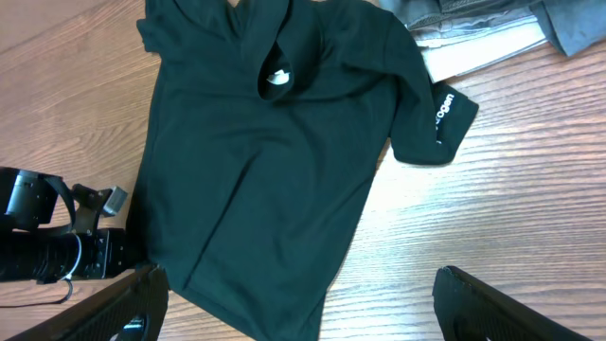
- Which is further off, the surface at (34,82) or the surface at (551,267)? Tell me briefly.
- It's the surface at (34,82).
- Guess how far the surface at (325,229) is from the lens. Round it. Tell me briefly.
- 16 inches, roughly.
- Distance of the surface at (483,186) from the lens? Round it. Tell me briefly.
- I'd estimate 13 inches.
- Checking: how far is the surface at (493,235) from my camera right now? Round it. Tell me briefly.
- Estimated at 13 inches.
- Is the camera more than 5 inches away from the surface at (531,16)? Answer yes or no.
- yes
